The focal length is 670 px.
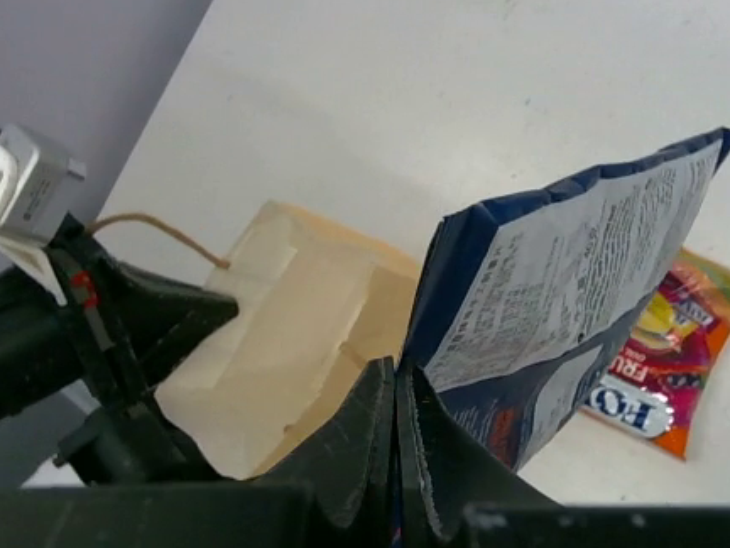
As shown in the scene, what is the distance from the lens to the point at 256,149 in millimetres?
668

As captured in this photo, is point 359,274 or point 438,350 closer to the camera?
point 438,350

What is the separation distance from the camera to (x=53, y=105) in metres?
0.66

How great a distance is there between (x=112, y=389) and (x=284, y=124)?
14.80 inches

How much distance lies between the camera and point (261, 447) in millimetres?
391

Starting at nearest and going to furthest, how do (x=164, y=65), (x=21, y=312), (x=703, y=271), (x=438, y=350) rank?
(x=438, y=350)
(x=21, y=312)
(x=703, y=271)
(x=164, y=65)

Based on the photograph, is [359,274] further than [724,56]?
No

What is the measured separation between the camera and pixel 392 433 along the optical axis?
0.10m

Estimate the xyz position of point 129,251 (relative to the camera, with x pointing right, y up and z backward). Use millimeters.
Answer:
(-248, 24, -716)

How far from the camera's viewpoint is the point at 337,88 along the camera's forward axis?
25.19 inches

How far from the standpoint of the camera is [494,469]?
85 millimetres

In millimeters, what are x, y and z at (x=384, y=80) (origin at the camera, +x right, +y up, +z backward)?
(18, 179, -621)

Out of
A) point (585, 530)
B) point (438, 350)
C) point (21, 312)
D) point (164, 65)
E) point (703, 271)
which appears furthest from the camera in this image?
point (164, 65)

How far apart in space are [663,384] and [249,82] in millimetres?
482

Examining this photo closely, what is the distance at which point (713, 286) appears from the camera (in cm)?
46.2

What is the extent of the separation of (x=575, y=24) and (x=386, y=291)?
0.32 meters

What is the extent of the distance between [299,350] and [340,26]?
38.1 centimetres

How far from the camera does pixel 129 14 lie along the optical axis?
0.68 meters

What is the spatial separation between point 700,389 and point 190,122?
544mm

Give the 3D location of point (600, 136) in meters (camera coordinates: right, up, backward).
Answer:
(0.192, 0.112, -0.534)

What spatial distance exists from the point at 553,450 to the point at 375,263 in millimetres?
239

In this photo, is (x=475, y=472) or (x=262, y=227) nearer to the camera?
(x=475, y=472)

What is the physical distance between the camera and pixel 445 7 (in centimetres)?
60.6
